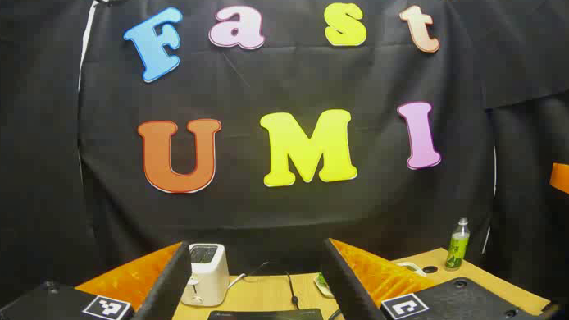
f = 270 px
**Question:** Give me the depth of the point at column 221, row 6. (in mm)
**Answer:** 883 mm.

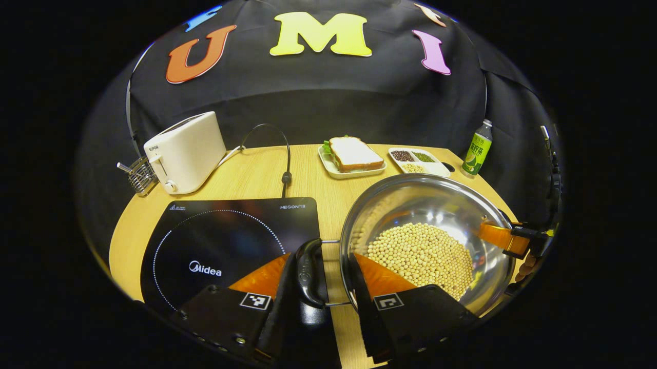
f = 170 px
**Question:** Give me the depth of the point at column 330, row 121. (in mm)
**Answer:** 535 mm.

